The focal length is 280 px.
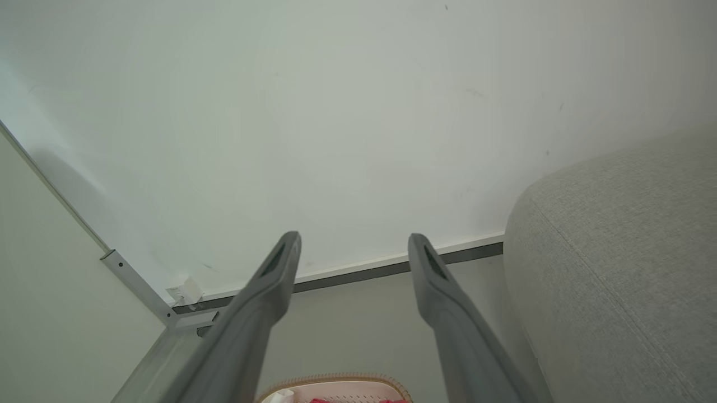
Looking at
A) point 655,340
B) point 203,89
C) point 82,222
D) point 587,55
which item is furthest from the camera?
point 82,222

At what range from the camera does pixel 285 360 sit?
0.71 meters

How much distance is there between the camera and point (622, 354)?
20.7 centimetres

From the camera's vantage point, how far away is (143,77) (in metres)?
0.60

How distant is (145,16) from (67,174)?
0.57 metres

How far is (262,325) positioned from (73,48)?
0.92 m

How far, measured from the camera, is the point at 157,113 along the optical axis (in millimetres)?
648

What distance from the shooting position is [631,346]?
0.20 m

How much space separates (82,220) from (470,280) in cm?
106.9

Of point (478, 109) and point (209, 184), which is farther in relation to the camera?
point (209, 184)

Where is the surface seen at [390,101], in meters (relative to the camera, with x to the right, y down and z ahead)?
(0.068, -0.258, 0.573)

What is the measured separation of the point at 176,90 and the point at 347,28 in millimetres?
415

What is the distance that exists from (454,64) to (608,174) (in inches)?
13.48

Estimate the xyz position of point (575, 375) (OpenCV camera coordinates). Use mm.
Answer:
(215, 150, 258)

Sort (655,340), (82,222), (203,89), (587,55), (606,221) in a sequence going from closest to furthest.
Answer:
(655,340)
(606,221)
(587,55)
(203,89)
(82,222)

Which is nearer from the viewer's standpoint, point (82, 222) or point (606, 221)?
point (606, 221)

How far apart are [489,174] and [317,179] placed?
412 mm

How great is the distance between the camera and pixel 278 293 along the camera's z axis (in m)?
0.08

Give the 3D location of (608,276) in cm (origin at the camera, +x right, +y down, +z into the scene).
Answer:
(23.1, 4.9, 24.2)

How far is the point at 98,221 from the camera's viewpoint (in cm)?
86.7

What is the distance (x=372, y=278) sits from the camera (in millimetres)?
849

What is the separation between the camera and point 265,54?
0.55 m

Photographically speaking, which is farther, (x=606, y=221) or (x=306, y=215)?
(x=306, y=215)
